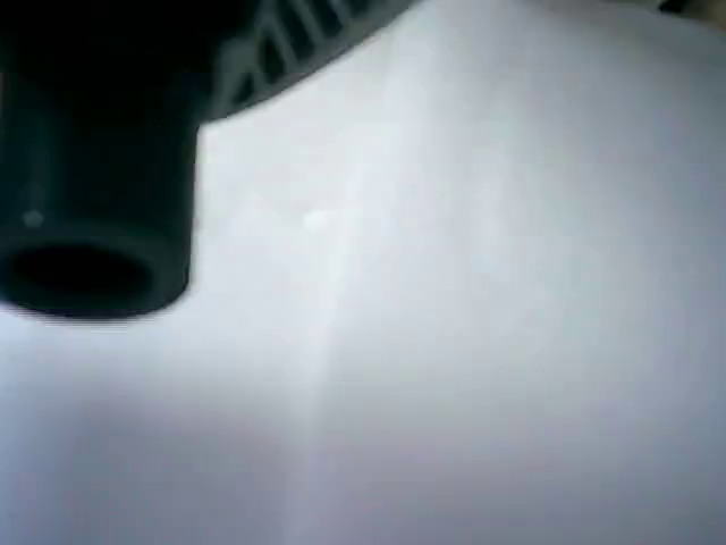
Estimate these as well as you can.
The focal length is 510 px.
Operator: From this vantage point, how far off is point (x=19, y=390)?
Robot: As far as I can tell, point (x=19, y=390) is 20.3 cm from the camera.
